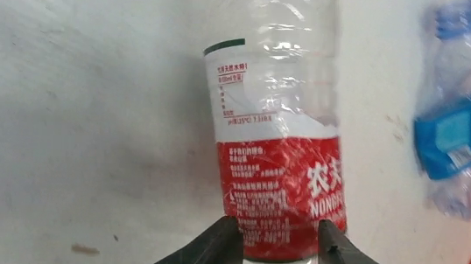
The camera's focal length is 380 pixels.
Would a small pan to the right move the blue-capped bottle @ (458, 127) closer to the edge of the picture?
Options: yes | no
no
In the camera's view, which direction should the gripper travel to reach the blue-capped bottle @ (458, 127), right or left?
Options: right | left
right
